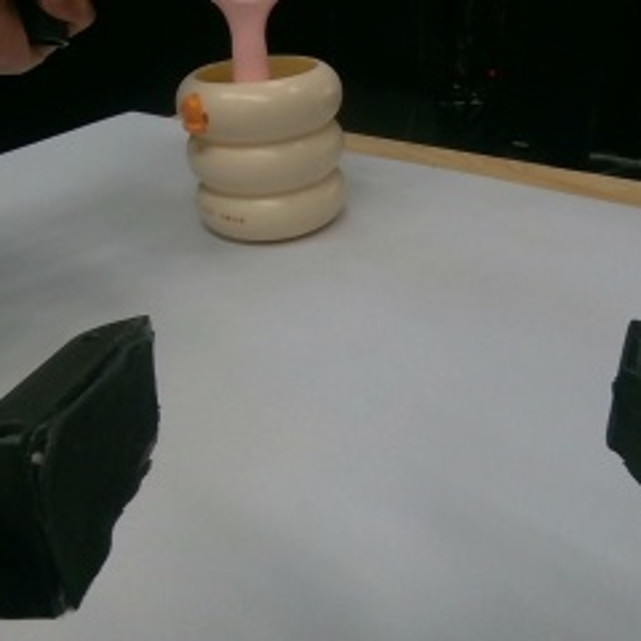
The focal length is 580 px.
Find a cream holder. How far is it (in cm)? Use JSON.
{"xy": [265, 142], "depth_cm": 33.9}
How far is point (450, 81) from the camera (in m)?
1.693
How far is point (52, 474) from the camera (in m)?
0.063
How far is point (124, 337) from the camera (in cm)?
8.3
